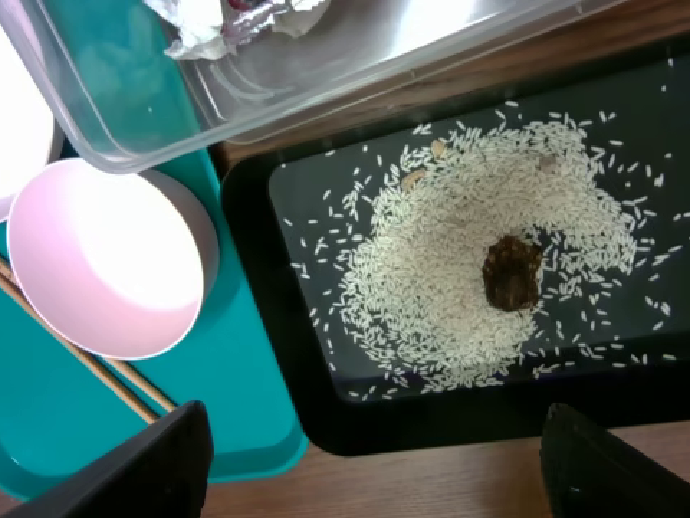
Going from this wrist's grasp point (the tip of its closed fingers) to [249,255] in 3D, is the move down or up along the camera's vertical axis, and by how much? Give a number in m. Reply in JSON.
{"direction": "up", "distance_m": 0.036}

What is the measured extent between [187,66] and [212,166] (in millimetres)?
55

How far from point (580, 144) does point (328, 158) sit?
0.137 metres

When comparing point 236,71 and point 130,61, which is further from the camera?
point 236,71

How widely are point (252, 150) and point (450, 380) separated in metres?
0.189

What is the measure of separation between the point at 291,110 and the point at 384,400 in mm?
195

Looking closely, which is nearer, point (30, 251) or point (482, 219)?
point (482, 219)

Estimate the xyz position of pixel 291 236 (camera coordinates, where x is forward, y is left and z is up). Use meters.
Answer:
(0.292, 0.033, 0.014)

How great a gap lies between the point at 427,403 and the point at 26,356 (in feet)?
1.014

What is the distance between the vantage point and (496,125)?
243mm

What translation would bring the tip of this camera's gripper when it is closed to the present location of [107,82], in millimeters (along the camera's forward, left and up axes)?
(110, 108, 110)

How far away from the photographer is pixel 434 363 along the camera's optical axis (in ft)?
0.973

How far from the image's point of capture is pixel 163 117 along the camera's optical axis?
0.786ft

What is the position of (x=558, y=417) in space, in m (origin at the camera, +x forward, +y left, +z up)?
(0.086, -0.041, -0.030)

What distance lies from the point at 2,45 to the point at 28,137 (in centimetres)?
5.3

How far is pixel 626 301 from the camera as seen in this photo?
0.256 m

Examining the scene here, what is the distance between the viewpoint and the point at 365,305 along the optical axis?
0.966 ft

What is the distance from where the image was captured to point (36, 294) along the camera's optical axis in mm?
288

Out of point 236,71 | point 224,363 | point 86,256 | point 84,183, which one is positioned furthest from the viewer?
point 224,363

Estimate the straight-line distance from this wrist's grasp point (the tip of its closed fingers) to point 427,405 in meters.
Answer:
0.222

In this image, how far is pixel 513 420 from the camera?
0.889ft

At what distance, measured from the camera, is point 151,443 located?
75 mm

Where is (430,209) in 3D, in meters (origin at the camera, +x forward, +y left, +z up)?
(0.264, -0.049, 0.028)

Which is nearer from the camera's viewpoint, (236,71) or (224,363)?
(236,71)

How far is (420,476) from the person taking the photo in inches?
13.14

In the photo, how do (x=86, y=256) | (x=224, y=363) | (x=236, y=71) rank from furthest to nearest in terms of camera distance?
(x=224, y=363) > (x=86, y=256) > (x=236, y=71)

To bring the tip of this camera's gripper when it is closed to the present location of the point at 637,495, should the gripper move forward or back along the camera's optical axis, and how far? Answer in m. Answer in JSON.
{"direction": "back", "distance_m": 0.035}
